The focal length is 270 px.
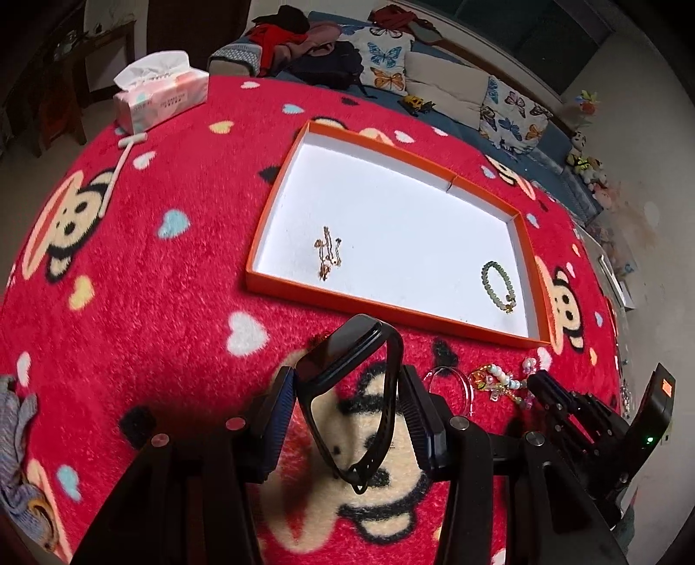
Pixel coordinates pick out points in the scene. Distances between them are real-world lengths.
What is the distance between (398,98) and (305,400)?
5.210 ft

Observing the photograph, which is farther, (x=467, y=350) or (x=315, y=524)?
(x=467, y=350)

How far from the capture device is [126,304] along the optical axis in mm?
149

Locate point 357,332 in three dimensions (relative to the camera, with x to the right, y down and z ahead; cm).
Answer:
(0.5, 1.4, 12.5)

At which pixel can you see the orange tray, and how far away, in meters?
(391, 311), 0.183 meters

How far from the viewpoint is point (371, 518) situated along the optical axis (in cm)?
14.2

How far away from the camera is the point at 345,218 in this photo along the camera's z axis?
9.08 inches

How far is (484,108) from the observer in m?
1.24

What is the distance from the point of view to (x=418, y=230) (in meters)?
0.25

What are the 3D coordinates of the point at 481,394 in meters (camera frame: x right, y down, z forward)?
(0.120, 0.083, 0.208)

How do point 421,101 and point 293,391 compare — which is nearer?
point 293,391

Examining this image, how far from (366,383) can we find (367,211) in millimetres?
154

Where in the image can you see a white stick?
(114,174)

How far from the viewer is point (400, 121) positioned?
0.35 m

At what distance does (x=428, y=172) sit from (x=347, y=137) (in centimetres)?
10.2

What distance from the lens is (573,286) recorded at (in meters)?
0.33

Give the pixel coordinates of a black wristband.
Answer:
(347, 369)

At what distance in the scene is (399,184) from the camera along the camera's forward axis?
0.27m

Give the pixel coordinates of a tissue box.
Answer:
(161,91)

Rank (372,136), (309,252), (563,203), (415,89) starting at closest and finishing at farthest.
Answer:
(309,252) < (372,136) < (415,89) < (563,203)

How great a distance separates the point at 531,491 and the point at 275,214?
0.767 ft
